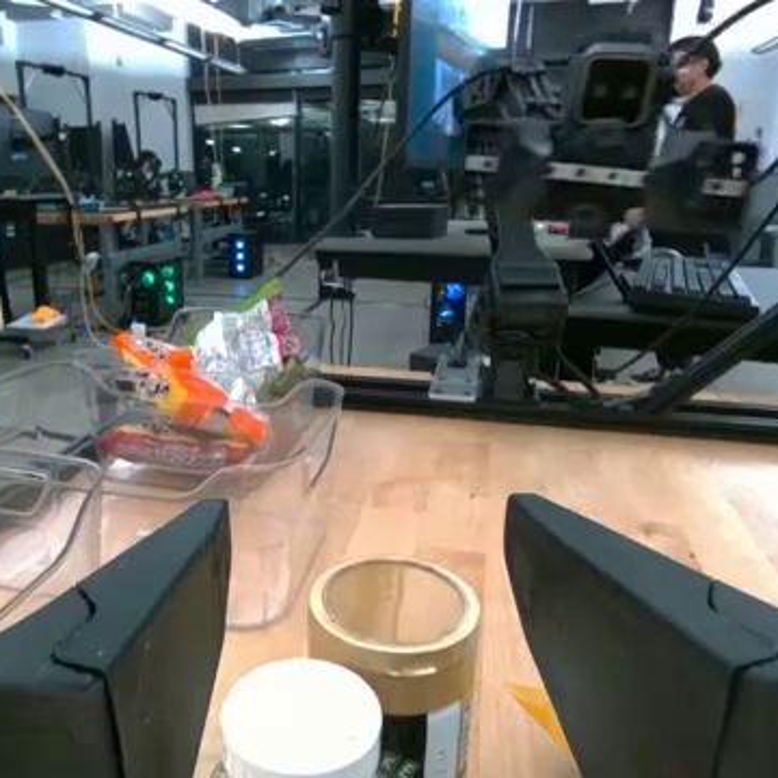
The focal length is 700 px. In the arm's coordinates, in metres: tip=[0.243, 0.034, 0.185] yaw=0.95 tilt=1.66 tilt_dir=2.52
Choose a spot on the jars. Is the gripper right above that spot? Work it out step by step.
Jars: at (394, 625)
Going straight down, the gripper lands: below the image
Offset right in the image: about 0.024 m
Offset up in the image: about 0.118 m
Image right, in the arm's axes = (cos(yaw), sin(yaw)) = (cos(0.95), sin(0.95)) = (0.582, 0.813)
Image up, in the arm's axes = (-sin(yaw), cos(yaw)) = (-0.813, 0.582)
Move = offset right * image right + offset up * image up = 0.024 * (0.582, 0.813) + 0.118 * (-0.813, 0.582) = (-0.082, 0.088) m
Target = tip + move = (0.243, 0.034) + (-0.082, 0.088) = (0.161, 0.122) m
Length of the move = sqrt((-0.082)^2 + 0.088^2) = 0.120 m
Lined up (within 0.02 m)? 0.120 >= 0.02, so no
